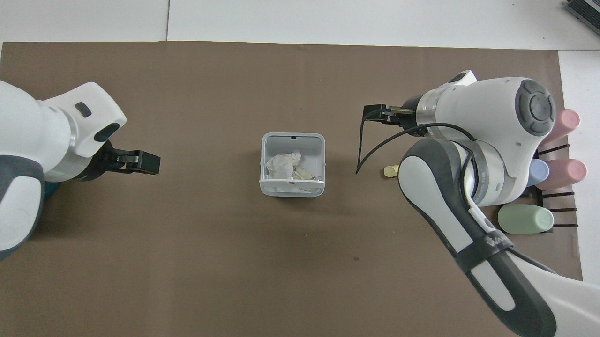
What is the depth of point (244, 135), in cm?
89.3
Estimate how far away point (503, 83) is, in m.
0.411
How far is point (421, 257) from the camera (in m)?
0.852
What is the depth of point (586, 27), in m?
0.942
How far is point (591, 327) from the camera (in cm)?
31.0
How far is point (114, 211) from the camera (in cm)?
85.4
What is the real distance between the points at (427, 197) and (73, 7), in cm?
111.5
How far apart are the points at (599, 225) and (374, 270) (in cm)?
61.7
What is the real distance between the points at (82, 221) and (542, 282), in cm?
97.7
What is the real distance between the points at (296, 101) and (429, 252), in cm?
54.6
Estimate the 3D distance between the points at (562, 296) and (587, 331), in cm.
3.4
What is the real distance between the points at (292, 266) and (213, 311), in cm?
23.0
